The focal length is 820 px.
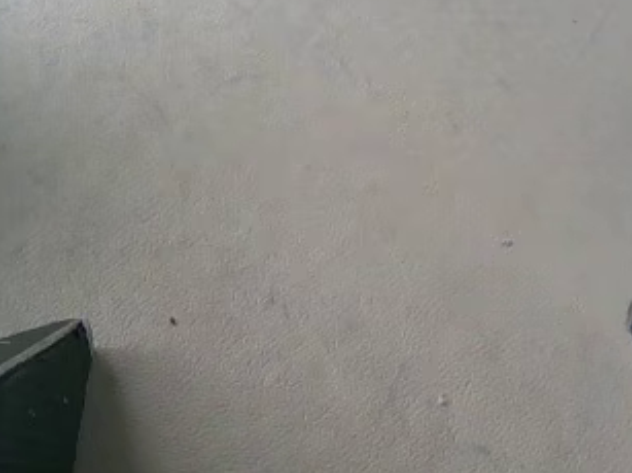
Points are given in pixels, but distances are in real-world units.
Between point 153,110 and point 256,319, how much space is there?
0.130ft

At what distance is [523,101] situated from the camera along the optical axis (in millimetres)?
140

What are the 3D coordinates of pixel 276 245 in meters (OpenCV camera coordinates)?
(-0.006, 0.001, 0.115)

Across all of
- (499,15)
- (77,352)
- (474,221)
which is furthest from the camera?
(499,15)

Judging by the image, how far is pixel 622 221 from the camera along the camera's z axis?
0.416 feet

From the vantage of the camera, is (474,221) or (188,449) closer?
(188,449)

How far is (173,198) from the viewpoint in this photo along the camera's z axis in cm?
11.7

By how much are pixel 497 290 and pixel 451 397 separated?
0.062ft

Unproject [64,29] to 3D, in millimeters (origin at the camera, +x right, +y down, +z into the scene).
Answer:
(-41, -34, 134)

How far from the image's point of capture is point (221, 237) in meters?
0.115

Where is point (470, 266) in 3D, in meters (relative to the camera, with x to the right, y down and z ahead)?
(0.022, 0.004, 0.118)

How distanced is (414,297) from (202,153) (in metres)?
0.038

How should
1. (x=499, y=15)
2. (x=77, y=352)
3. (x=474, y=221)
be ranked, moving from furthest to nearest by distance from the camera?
(x=499, y=15)
(x=474, y=221)
(x=77, y=352)

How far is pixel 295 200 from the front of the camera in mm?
120

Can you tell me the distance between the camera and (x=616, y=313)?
0.381ft

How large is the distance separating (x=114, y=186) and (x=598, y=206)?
2.90 inches

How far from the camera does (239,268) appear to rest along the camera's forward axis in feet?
0.368

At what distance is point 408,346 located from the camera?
0.357 ft

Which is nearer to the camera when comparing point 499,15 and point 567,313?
point 567,313

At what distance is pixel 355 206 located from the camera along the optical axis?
12.1 cm

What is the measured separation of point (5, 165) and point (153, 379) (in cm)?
4.0

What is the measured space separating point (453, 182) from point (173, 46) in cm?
5.1

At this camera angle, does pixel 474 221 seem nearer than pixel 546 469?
No
